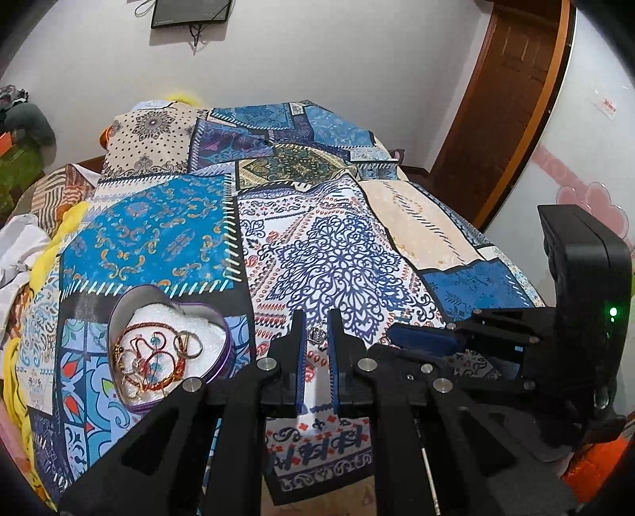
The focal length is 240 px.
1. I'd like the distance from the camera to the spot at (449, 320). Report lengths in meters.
roughly 0.188m
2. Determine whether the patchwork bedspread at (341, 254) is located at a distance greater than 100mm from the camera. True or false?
true
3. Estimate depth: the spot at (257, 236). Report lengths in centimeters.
roughly 26.7cm
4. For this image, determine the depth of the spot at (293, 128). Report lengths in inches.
roughly 25.5in
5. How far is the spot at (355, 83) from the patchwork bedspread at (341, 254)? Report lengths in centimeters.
roughly 157.5cm
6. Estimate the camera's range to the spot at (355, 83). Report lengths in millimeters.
roughly 1294mm
